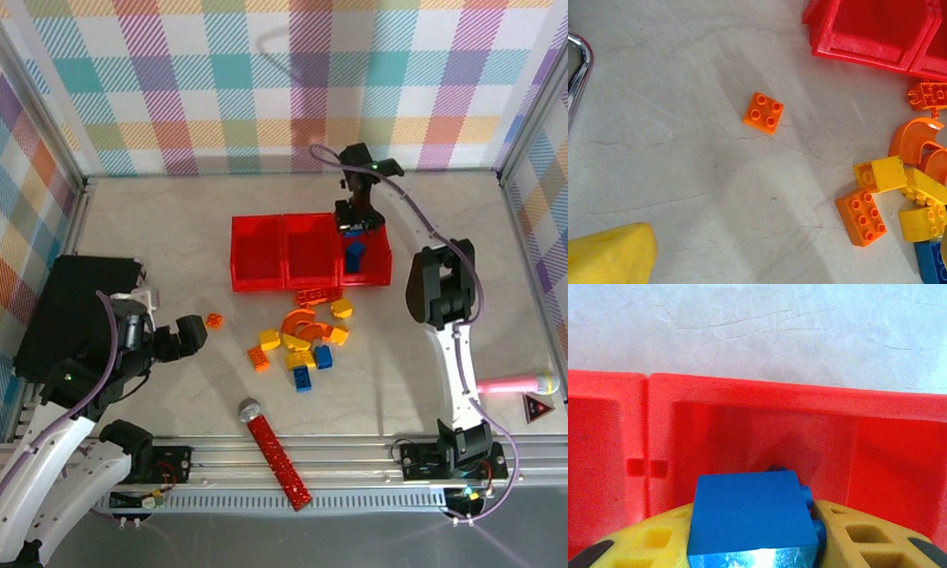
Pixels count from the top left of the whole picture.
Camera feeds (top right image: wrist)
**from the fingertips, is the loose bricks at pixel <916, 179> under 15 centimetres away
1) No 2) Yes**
1

